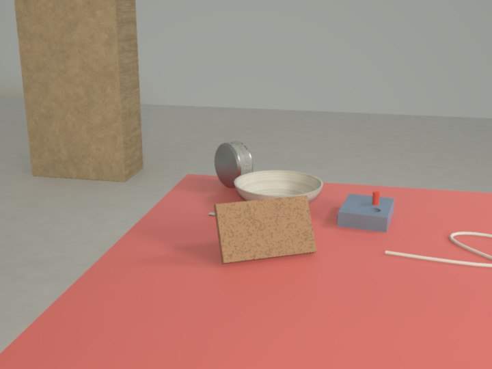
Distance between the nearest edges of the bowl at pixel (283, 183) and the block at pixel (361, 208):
45 mm
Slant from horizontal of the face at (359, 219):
90 degrees
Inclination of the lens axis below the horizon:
17 degrees
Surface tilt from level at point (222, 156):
90 degrees
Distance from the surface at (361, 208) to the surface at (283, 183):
195 mm
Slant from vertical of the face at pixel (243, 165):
12 degrees
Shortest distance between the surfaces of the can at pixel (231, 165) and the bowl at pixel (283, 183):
7 mm
